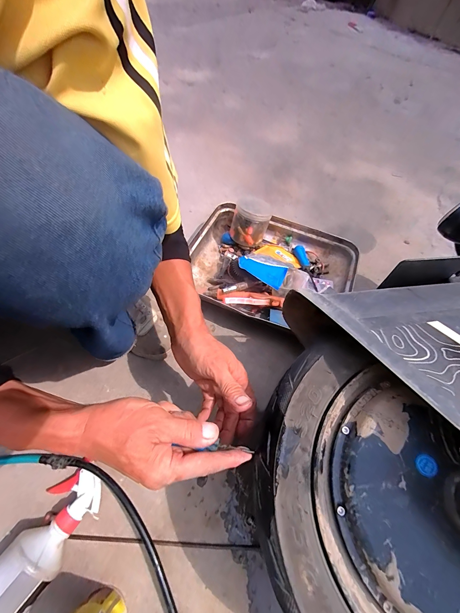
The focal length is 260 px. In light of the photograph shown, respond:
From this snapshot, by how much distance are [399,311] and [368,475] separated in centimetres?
16.1

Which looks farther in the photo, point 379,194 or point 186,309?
point 379,194

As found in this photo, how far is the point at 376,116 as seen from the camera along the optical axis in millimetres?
1003

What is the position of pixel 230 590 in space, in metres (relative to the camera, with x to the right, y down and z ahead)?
(0.001, 0.380, 0.347)

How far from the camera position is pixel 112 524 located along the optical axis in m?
0.378

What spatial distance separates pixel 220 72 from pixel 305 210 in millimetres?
913

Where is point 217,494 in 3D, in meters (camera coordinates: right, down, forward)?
(-0.019, 0.290, 0.401)

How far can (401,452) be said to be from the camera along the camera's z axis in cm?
24.1

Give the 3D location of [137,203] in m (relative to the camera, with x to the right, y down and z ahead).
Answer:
(-0.056, -0.062, 0.157)

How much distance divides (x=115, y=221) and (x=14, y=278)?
55 mm

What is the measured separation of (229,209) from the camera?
0.650 meters

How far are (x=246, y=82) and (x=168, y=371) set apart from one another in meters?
1.266

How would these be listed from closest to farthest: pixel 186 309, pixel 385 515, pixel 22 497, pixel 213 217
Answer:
pixel 385 515 < pixel 186 309 < pixel 22 497 < pixel 213 217

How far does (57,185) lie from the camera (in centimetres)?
12.0

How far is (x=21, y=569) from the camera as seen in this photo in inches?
11.88

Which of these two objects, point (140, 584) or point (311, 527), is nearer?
point (311, 527)

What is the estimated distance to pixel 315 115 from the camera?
3.334 feet

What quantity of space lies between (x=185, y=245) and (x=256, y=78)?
1.212 metres

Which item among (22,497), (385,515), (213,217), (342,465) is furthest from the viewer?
(213,217)

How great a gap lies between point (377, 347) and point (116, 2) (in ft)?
1.065

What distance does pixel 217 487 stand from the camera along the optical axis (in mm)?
405

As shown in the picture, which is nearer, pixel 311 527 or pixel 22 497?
pixel 311 527

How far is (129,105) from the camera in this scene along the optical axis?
20.7 centimetres
